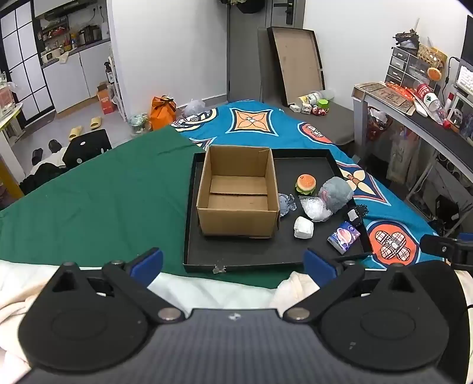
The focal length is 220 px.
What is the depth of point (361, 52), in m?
0.76
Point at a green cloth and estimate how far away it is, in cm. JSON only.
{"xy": [120, 204], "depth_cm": 52.8}
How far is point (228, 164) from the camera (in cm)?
54.0
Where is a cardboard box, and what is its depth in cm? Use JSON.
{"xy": [237, 198], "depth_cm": 51.9}
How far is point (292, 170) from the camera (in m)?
0.59
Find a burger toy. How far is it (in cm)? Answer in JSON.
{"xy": [306, 182], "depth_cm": 52.6}
